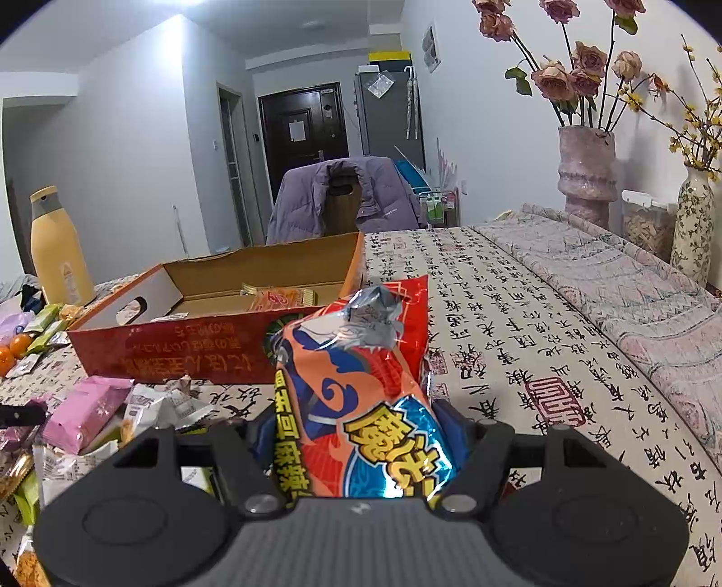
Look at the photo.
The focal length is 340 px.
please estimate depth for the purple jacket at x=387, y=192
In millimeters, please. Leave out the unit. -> 1183
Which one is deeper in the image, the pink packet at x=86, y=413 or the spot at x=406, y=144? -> spot at x=406, y=144
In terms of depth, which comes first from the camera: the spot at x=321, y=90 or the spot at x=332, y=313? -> spot at x=332, y=313
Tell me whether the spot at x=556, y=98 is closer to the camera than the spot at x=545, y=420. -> no
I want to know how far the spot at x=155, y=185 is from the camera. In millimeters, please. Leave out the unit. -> 2364
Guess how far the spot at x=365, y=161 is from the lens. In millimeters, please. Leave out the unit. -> 1150
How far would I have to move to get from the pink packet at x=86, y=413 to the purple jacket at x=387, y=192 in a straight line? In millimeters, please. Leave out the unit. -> 1186
